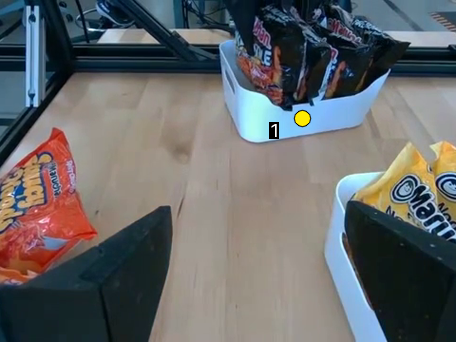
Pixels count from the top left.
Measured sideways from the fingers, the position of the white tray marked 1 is 84mm right.
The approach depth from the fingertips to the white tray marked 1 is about 282mm.
